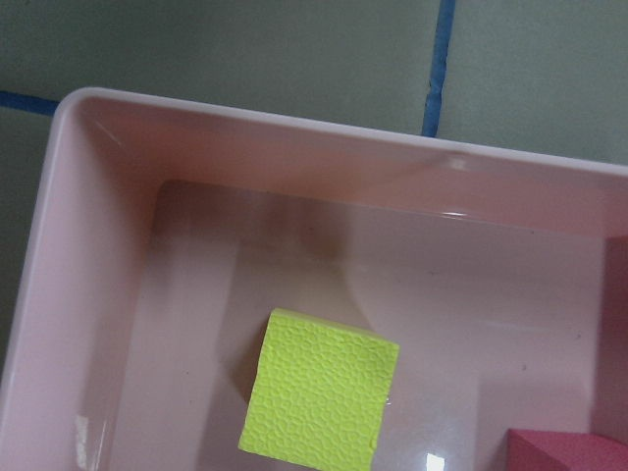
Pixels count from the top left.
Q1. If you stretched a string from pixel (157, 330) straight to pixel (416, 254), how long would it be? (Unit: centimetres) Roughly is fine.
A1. ~16 cm

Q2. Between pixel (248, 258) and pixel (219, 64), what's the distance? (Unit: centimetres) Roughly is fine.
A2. ~13 cm

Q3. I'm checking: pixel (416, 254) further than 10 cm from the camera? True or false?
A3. True

